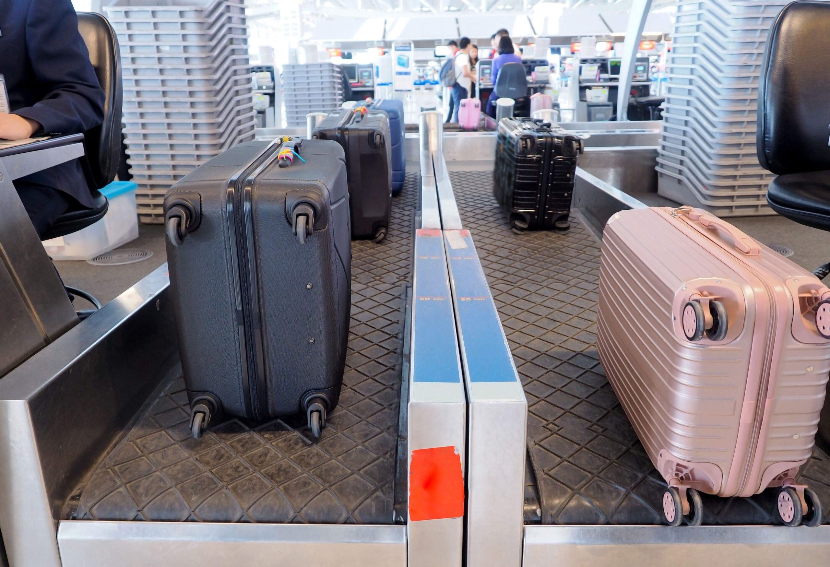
Looking at this photo, what's the depth of the red tape on rail (cm)? Just the number. 121
Any idea how far the navy blue suitcase at (396, 139) is from the black office chair at (97, 136) (cm)? Just the number. 148
Guess how far the navy blue suitcase at (396, 139) is from the lens. (Unit: cm) Just the number. 319
Can you see whether the black office chair at (97, 136) or the dark gray hardshell suitcase at (261, 282) is farther from the camera? black office chair
which of the spot at (286, 308) and the spot at (803, 399) does the camera see from farther away spot at (286, 308)
Give me the range from the camera to the spot at (189, 296). (Unit: cm) Just the number. 142
Give the depth of the spot at (729, 112) relative to the camera. (Unit: cm) Just the number. 346
